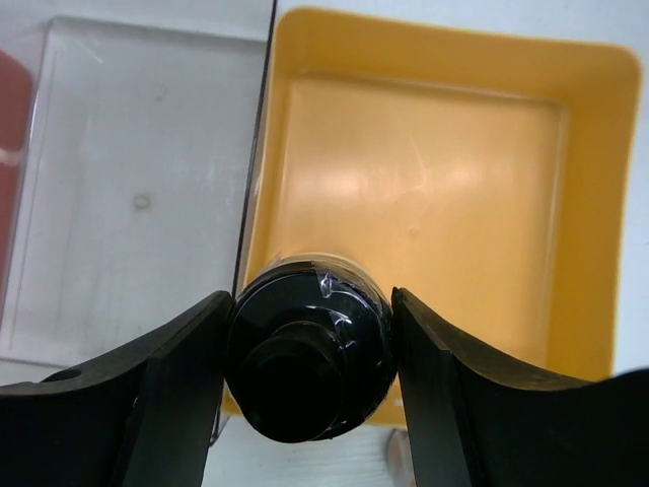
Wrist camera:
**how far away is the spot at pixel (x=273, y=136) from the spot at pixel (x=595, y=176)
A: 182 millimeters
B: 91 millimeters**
A

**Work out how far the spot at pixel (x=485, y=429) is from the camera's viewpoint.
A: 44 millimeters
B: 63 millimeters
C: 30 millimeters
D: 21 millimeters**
B

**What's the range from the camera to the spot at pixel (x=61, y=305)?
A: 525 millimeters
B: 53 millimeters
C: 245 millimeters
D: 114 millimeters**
C

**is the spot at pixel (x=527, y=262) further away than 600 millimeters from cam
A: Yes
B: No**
B

